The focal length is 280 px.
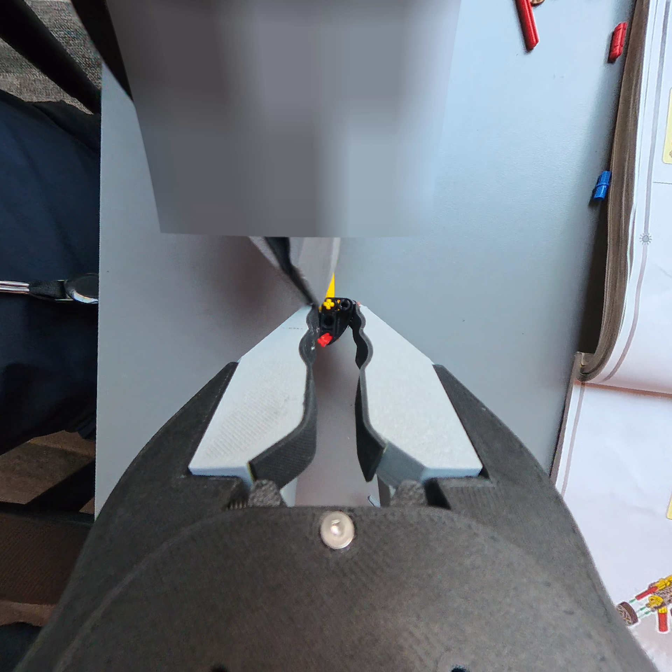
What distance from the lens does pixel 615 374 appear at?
15.7 cm

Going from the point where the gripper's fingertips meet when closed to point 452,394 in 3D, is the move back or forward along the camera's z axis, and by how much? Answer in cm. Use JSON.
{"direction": "back", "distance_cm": 6.9}

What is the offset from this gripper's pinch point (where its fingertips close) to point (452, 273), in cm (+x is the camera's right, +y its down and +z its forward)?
(7.5, -2.6, 2.7)

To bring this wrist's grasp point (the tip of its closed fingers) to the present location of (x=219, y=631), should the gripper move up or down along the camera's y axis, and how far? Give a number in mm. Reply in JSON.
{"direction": "down", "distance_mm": 55}

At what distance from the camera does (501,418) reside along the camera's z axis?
0.614 feet

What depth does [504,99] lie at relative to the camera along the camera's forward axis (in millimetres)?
164

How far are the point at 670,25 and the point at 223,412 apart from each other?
0.27 metres

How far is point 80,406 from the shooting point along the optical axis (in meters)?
0.29

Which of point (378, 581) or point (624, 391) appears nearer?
point (378, 581)

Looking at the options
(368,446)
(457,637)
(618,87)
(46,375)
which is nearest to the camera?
(457,637)

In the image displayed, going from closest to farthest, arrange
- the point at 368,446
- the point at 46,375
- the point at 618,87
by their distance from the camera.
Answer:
the point at 368,446
the point at 618,87
the point at 46,375

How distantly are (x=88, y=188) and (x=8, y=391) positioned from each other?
184mm

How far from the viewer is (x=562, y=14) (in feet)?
0.51

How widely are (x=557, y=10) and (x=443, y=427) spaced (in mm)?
240

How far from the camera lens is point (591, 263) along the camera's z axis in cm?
17.0

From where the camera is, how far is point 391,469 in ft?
0.23

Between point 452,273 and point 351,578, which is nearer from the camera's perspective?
point 351,578

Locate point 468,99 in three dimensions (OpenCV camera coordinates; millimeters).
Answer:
(78, -140, 167)

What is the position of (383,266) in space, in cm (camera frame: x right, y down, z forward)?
(3.1, -4.5, 18.4)

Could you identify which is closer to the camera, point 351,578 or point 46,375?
point 351,578

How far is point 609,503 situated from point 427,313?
16.9 centimetres

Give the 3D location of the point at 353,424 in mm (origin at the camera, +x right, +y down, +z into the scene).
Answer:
(12, 62, 199)

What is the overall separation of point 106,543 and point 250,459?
0.090ft

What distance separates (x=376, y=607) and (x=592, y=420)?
0.678ft

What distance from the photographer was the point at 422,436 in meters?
0.07

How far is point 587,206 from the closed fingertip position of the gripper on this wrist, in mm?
162

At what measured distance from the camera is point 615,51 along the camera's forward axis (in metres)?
0.15
